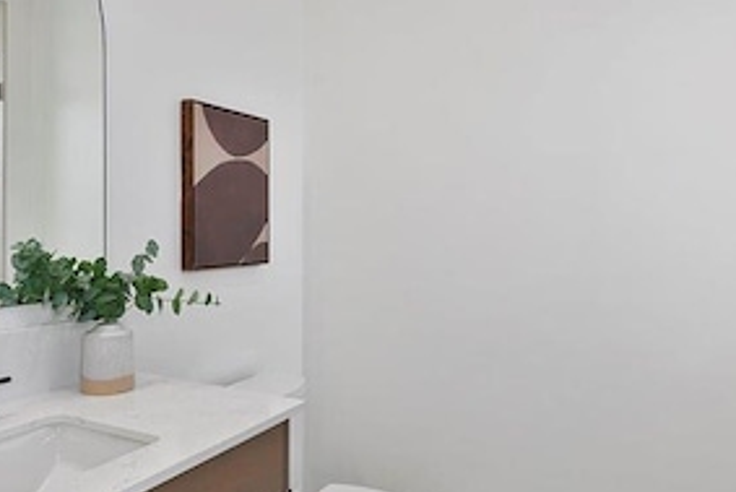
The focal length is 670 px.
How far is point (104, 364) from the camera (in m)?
1.505
